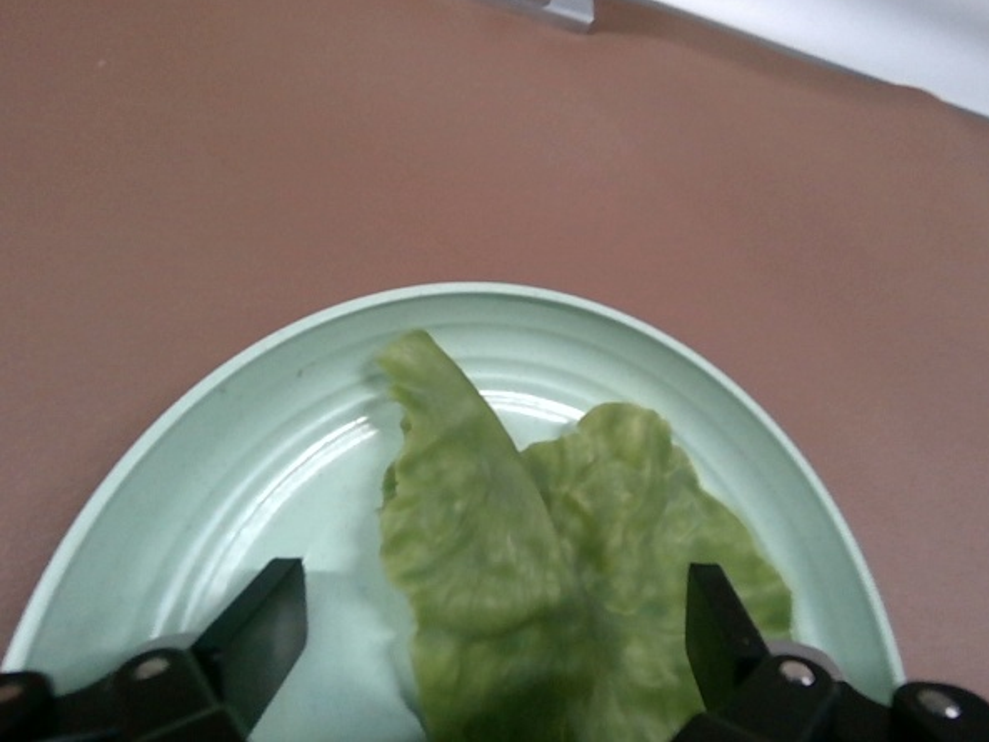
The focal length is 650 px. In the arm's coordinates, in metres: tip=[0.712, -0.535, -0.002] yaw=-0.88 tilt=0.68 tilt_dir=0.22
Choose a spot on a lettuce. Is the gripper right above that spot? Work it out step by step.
Lettuce: at (539, 559)
Spot straight below the gripper: (498, 593)
Gap right in the picture ~ 0.007 m
Gap up in the picture ~ 0.006 m
Picture right, in the arm's axes = (cos(yaw), sin(yaw)) = (cos(-0.88), sin(-0.88)) = (0.637, -0.771)
Picture up, in the arm's axes = (-sin(yaw), cos(yaw)) = (0.771, 0.637)
Move = gap right * picture right + gap up * picture up = 0.007 * (0.637, -0.771) + 0.006 * (0.771, 0.637) = (0.009, -0.002) m
Target = tip + move = (0.712, -0.535) + (0.009, -0.002) = (0.721, -0.537) m
Distance to move = sqrt(0.009**2 + (-0.002)**2) = 0.009 m
Lined up (within 0.02 m)? 0.009 < 0.02, so yes
